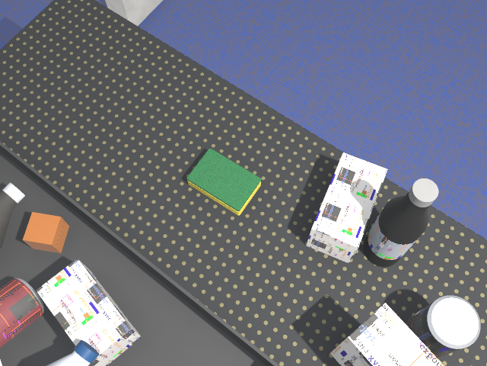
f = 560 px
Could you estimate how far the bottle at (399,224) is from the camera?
I'd say 0.707m.

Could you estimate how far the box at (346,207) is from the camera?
I'd say 0.798m.

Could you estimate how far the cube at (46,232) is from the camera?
I'd say 0.826m.

